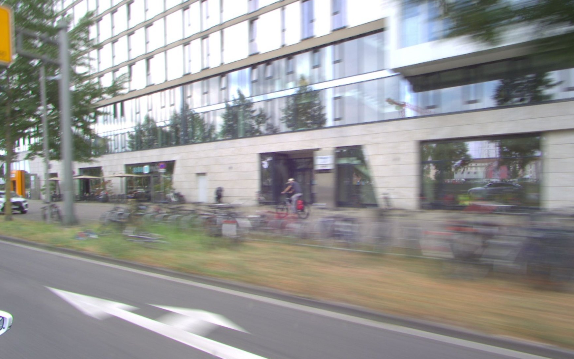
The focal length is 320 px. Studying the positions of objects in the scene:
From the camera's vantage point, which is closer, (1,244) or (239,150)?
(1,244)

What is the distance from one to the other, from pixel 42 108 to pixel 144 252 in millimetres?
12114

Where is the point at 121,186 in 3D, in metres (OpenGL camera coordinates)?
(-17.11, -0.68, -34.17)

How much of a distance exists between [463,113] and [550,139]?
380 cm

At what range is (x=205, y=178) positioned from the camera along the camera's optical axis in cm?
2725

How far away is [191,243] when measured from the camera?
8001 millimetres

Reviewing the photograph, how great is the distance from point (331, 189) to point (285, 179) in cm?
764

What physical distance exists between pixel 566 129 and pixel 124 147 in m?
35.4

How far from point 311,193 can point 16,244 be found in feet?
56.6

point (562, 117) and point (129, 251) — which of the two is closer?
point (129, 251)

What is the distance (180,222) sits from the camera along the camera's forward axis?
1018 centimetres

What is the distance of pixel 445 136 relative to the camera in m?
16.5

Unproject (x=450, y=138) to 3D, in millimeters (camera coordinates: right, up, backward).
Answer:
(8418, 2041, -16370)

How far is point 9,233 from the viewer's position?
1107cm

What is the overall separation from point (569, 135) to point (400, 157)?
733 centimetres

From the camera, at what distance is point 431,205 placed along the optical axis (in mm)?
16391

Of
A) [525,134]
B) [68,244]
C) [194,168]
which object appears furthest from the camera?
[194,168]

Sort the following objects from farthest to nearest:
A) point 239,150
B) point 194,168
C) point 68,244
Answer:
point 194,168, point 239,150, point 68,244

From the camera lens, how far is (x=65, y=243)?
28.5 ft

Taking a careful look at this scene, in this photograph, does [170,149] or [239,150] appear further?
[170,149]

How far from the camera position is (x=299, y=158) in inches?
967

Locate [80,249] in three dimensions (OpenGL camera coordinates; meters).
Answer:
(-5.06, -1.64, -8.08)

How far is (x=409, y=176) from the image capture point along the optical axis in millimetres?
17487
